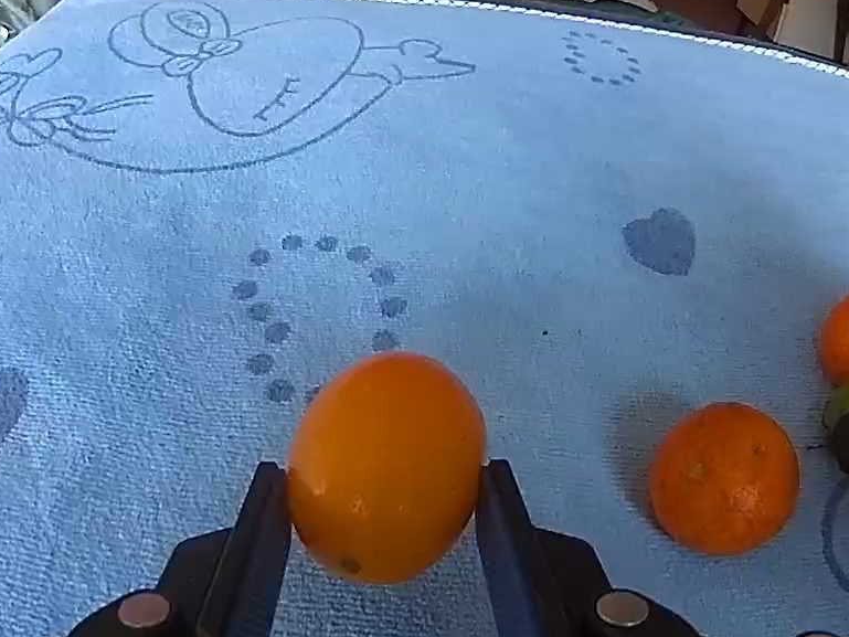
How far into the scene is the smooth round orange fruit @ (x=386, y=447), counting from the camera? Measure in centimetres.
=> Approximately 11.1 centimetres.
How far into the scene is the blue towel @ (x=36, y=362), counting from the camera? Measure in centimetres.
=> Approximately 17.9 centimetres.
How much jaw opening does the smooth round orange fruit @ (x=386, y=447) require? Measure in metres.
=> Approximately 0.033 metres.
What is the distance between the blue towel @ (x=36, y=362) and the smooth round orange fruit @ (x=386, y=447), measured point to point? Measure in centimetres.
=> Approximately 12.2 centimetres.
